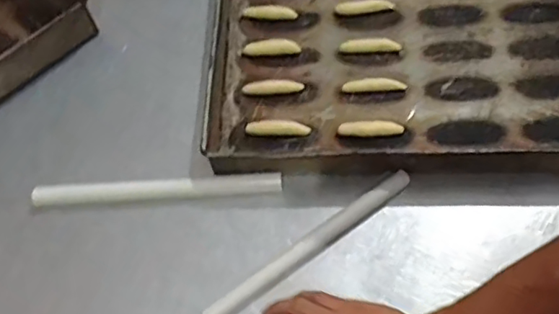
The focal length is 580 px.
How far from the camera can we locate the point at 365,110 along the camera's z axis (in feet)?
2.328

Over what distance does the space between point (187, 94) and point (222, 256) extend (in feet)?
0.789

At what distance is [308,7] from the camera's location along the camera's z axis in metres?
0.797

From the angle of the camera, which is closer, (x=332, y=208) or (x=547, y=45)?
(x=332, y=208)

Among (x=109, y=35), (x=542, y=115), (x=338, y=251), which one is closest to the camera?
(x=338, y=251)

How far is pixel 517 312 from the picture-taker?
0.463 metres

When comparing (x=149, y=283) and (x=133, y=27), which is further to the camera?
(x=133, y=27)

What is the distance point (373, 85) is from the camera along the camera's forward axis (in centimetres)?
72.3

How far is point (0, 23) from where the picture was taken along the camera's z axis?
823 millimetres

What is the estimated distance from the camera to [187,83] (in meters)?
0.770

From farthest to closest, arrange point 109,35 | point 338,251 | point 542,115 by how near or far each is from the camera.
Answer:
point 109,35 → point 542,115 → point 338,251

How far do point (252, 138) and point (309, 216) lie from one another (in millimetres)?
132

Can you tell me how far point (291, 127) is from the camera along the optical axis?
70.1 cm

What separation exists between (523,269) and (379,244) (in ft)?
0.590

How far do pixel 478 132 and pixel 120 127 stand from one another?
0.448 metres

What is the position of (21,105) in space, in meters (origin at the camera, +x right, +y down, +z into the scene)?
(-0.321, -0.064, 0.730)

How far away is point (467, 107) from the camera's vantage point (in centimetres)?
69.9

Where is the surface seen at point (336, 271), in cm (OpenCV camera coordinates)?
(6.2, 12.3, 61.8)

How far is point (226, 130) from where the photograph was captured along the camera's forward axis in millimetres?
709

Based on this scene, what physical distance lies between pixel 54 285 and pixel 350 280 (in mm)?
333

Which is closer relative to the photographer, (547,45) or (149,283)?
(149,283)

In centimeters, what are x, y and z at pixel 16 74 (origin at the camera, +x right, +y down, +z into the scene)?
(-32.6, -10.2, 72.7)

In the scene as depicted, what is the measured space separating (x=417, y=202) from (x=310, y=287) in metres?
0.156
